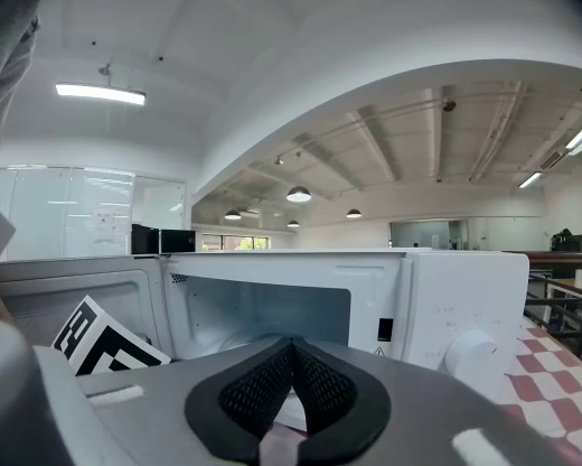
**Question:** Would you say pixel (318, 120) or pixel (362, 196) is farther from the camera? Tell me briefly.
**Answer:** Looks like pixel (362, 196).

**Question:** which one is more distant pixel (163, 189) or pixel (371, 180)
Tell me briefly.
**Answer:** Pixel (371, 180).

**Question:** Which of the two, pixel (385, 119) or pixel (350, 193), is further from the camera? Answer in a sentence.
**Answer:** Pixel (350, 193) is deeper.

**Question:** From the camera, how far is pixel (367, 331)? No need to be exact. Tell me briefly.
**Answer:** About 13 centimetres.

**Question:** Measure how far pixel (318, 120) and pixel (362, 196) are from each other. No need to be exact. Tell me briefly.
**Answer:** Estimated: 458 centimetres.

